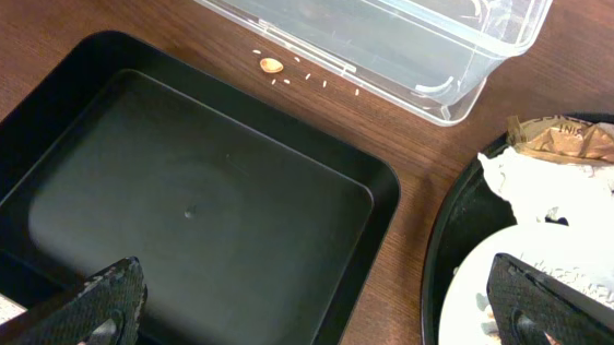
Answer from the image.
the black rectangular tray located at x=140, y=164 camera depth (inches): 11
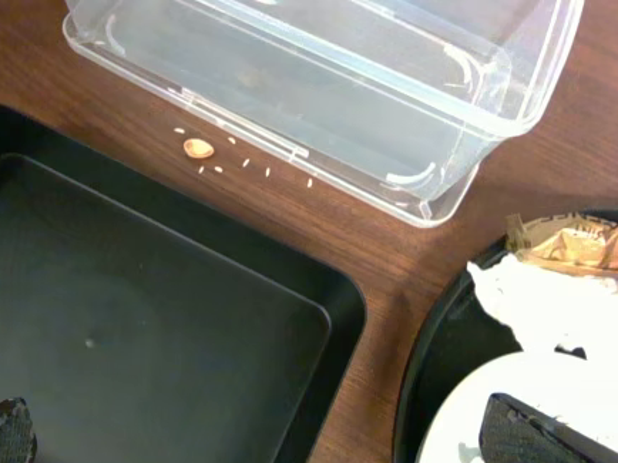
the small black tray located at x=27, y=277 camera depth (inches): 11
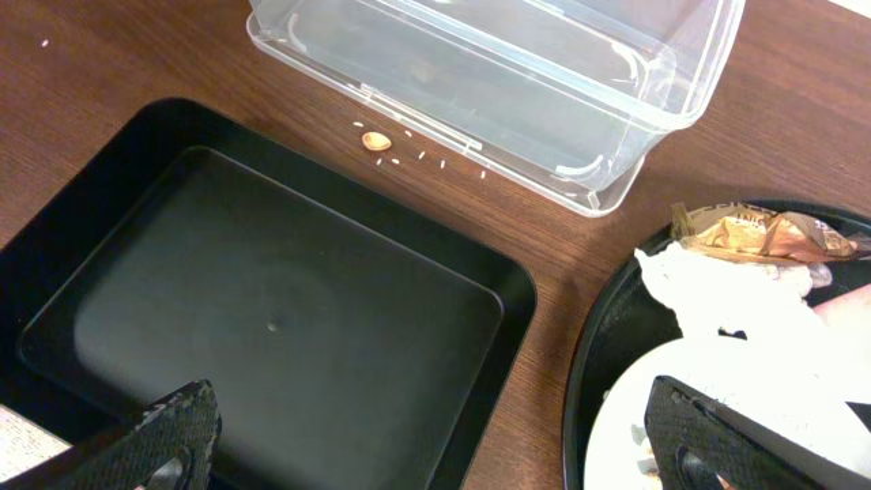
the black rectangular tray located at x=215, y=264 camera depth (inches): 11
